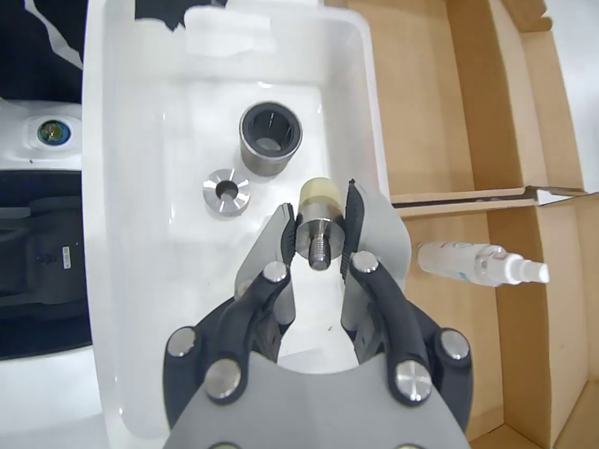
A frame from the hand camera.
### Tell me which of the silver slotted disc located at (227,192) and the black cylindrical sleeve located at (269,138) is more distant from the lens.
The black cylindrical sleeve.

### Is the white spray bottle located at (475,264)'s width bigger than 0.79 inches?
Yes.

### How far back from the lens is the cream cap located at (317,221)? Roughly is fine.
4 inches.

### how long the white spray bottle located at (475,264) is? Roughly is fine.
5 inches.

